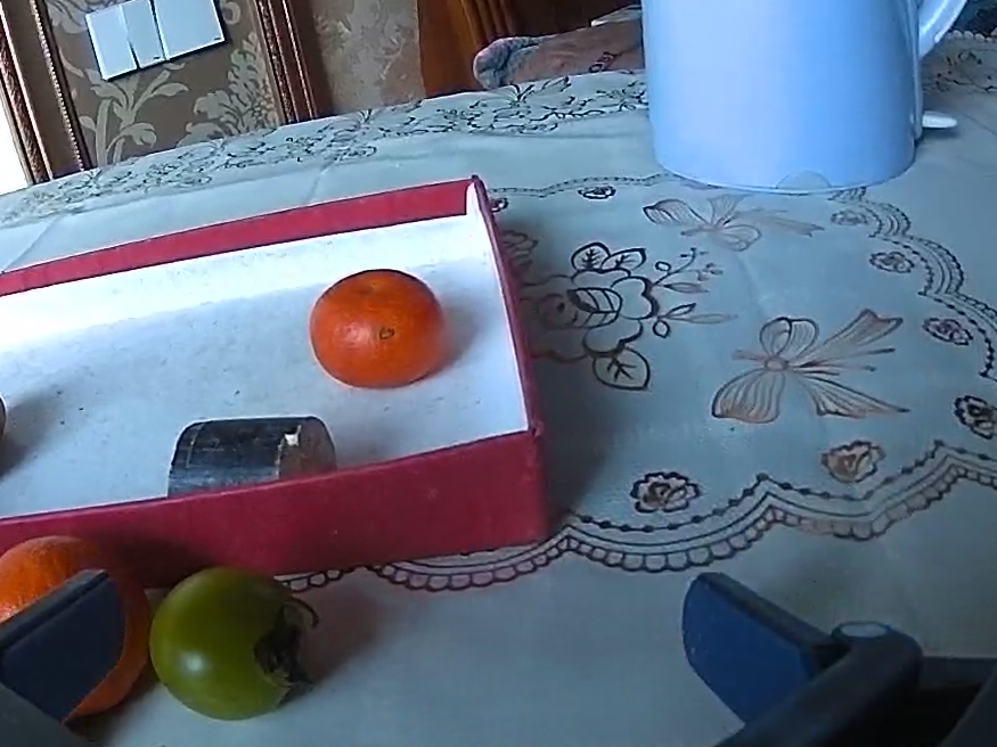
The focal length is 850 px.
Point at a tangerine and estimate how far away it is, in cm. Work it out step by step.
Pixel: (374, 326)
Edge pixels: (309, 328), (446, 328)
Span in pixels = 446 - 309 = 137 px
Real span ≈ 4.5 cm
Distance = focal length · real span / span in pixels = 850 · 4.5 / 137 = 27.9 cm
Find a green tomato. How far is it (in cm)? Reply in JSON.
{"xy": [229, 629], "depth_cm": 16.6}
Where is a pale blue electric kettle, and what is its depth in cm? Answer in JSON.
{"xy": [785, 23], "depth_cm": 34.7}
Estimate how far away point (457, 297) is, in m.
0.331
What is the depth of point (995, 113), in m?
0.430
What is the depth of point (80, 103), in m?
0.978
